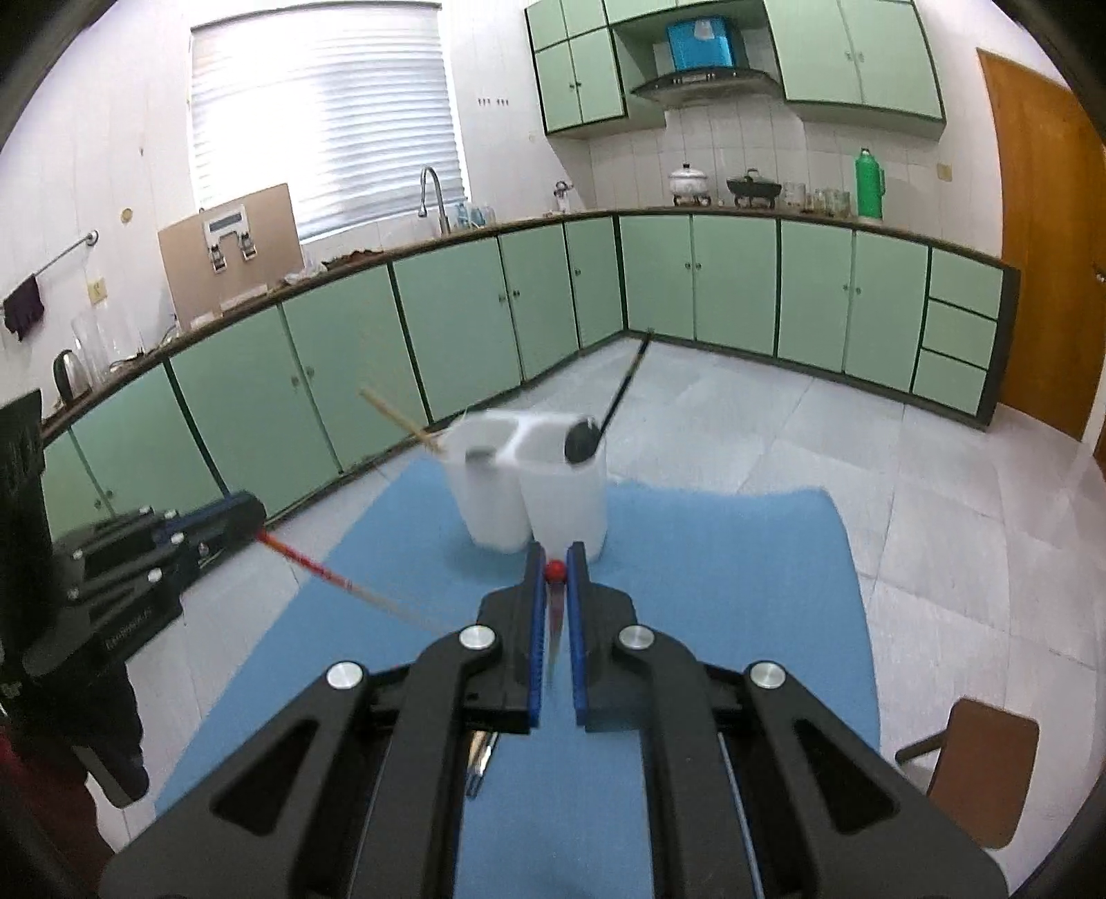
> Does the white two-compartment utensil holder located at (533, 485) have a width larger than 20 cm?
nope
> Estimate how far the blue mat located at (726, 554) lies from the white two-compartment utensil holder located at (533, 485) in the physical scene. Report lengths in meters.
0.20 m
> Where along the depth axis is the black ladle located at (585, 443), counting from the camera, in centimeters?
37 cm
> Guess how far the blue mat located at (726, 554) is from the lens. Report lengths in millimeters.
378 mm
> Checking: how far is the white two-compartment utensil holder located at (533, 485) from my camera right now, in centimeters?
35 cm
